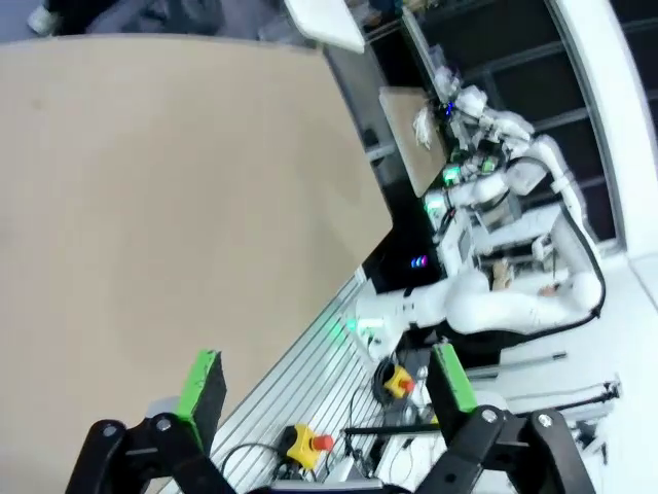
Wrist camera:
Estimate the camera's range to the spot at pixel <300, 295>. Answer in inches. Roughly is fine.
Approximately 28 in

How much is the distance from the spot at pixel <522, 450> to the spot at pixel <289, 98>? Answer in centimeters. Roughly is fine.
Approximately 87 cm

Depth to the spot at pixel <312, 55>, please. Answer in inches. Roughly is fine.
Approximately 40 in

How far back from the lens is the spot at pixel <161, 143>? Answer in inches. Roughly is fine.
Approximately 20 in

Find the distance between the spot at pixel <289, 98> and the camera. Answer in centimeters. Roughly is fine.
Approximately 84 cm

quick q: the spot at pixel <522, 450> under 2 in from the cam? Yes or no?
No

